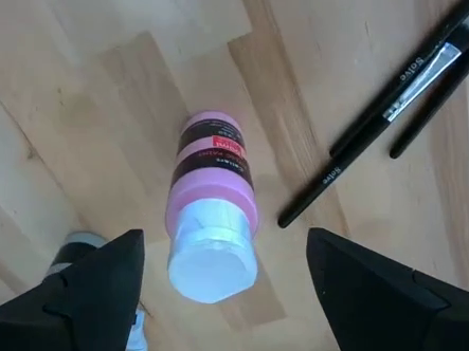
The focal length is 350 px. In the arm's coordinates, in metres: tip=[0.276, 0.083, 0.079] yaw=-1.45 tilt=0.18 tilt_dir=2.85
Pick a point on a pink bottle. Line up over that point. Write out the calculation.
Pink bottle: pixel (212, 211)
Spot straight below the gripper: (235, 245)
Offset right in the image ~ -0.008 m
Offset up in the image ~ 0.009 m
Image right, in the arm's axes = (cos(yaw), sin(yaw)) = (cos(-1.45), sin(-1.45)) = (0.121, -0.993)
Image up, in the arm's axes = (-sin(yaw), cos(yaw)) = (0.993, 0.121)
Move = offset right * image right + offset up * image up = -0.008 * (0.121, -0.993) + 0.009 * (0.993, 0.121) = (0.008, 0.009) m
New position = tip + move = (0.276, 0.083) + (0.008, 0.009) = (0.284, 0.092) m
Length of the move = sqrt(0.008**2 + 0.009**2) = 0.012 m
Lined up before moving (within 0.02 m)? 0.012 < 0.02, so yes
